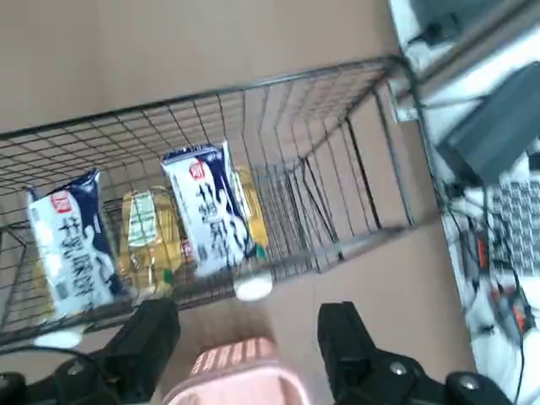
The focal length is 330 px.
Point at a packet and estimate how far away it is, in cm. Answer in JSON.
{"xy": [199, 170], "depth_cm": 22.4}
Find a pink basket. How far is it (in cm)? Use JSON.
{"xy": [239, 373], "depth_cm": 41.3}
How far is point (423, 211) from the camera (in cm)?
63.3
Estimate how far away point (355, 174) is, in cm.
62.0
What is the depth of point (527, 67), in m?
0.631
